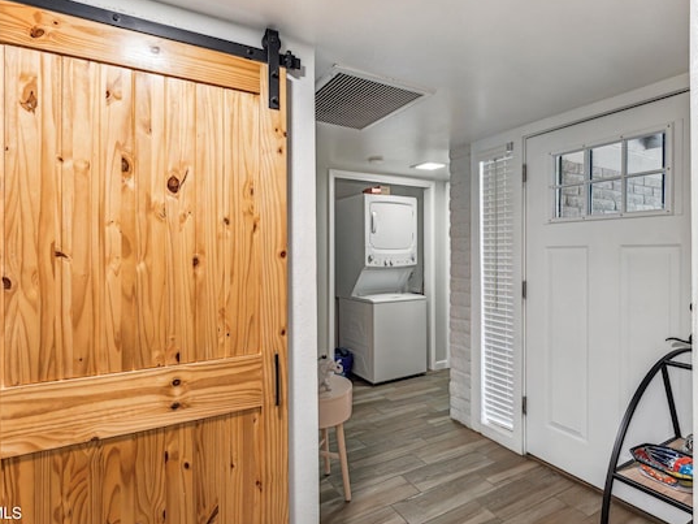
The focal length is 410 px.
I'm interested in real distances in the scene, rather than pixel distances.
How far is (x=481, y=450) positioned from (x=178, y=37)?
2937 millimetres

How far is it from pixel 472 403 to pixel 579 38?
2.49 m

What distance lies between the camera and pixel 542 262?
2.63m

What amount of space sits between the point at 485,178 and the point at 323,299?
1.90m

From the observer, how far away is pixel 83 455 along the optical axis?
4.05 feet

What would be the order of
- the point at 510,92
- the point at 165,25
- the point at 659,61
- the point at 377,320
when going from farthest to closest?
the point at 377,320 > the point at 510,92 > the point at 659,61 > the point at 165,25

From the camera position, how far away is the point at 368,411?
356 cm

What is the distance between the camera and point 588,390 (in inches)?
94.7

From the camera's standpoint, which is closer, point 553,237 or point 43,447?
point 43,447

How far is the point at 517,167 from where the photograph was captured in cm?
276

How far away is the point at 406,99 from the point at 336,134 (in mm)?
860

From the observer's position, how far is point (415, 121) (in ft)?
8.73

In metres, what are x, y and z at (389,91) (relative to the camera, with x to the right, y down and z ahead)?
(0.20, -0.85, 2.08)

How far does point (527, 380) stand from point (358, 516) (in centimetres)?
139

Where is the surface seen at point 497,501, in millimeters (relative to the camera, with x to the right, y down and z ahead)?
(812, 1311, 2290)

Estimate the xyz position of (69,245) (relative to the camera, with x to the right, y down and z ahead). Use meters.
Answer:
(-0.83, -0.05, 1.21)

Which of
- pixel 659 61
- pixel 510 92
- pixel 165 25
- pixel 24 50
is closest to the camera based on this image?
pixel 24 50

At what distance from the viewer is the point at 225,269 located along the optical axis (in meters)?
1.44

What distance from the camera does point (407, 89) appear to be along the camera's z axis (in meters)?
2.05

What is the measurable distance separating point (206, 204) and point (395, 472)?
205cm

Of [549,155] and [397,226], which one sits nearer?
[549,155]

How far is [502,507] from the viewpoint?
2.24 m

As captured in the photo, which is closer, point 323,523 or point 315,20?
point 315,20
